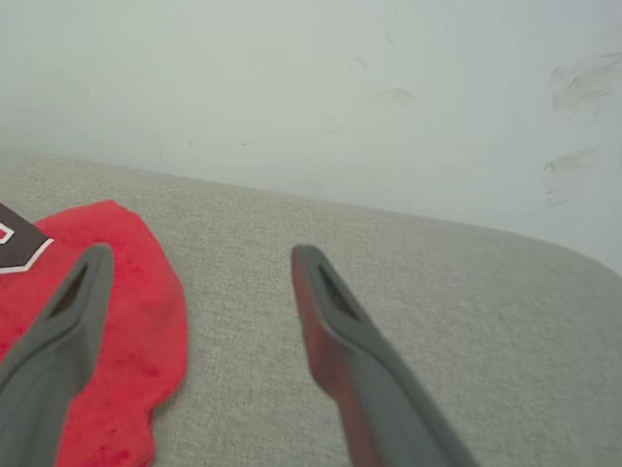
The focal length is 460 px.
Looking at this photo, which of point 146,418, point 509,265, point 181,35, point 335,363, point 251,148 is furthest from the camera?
point 251,148

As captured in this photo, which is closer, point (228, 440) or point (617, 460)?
point (228, 440)

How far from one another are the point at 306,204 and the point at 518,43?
0.288 metres

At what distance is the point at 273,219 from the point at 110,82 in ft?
1.001

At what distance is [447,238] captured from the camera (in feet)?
1.383

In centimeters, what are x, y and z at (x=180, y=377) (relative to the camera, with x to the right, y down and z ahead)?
(-6.3, 7.1, 21.6)

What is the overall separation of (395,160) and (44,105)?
44.6cm

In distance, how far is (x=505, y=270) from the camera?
393 mm

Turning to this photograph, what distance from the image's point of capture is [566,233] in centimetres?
63.5

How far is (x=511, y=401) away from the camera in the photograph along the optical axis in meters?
0.274

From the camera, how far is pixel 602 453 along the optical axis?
0.264 meters

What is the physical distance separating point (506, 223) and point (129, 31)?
1.669 feet

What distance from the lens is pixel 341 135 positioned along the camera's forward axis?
564mm

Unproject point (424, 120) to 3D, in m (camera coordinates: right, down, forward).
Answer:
(0.124, -0.128, 0.557)

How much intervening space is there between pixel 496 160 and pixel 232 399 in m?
0.469

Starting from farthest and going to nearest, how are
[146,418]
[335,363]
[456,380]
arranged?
[456,380] → [146,418] → [335,363]

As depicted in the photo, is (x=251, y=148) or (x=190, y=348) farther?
(x=251, y=148)

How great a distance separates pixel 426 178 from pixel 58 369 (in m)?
0.561

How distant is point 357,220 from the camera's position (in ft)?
1.349

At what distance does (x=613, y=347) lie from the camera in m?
0.347

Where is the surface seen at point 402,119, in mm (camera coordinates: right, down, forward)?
(100, -130, 555)

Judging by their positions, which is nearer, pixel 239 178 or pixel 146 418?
pixel 146 418

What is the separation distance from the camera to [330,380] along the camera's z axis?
0.285 ft
